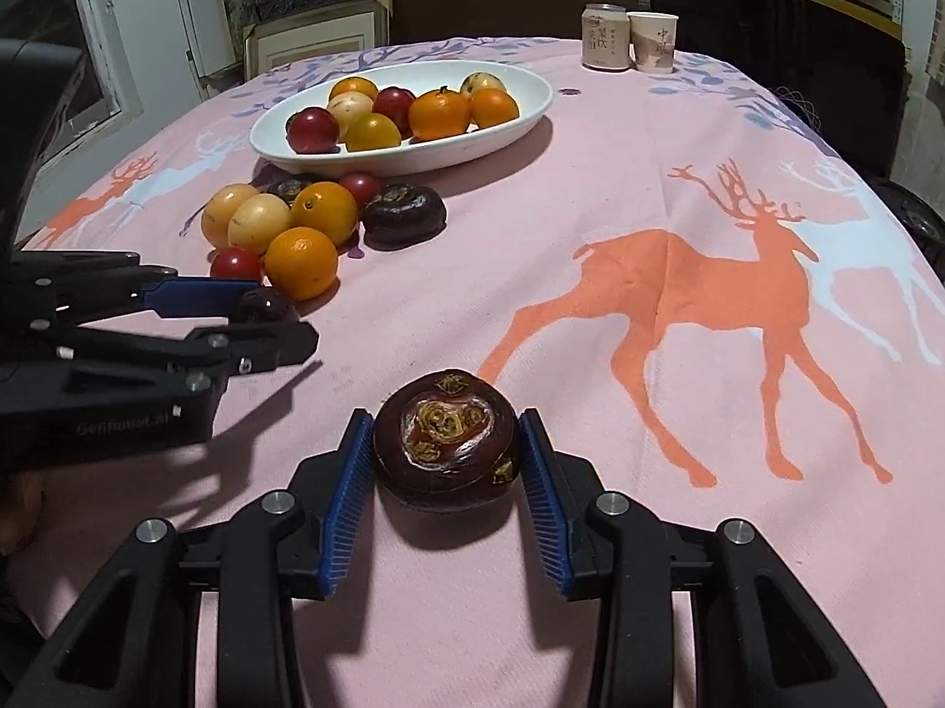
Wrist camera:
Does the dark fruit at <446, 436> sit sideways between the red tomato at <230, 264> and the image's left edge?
no
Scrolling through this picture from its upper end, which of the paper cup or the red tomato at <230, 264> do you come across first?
the paper cup
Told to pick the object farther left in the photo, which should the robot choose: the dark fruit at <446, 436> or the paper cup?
the dark fruit
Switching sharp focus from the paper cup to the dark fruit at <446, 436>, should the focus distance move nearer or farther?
nearer
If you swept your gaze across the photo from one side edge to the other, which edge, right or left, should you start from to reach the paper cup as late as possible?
left
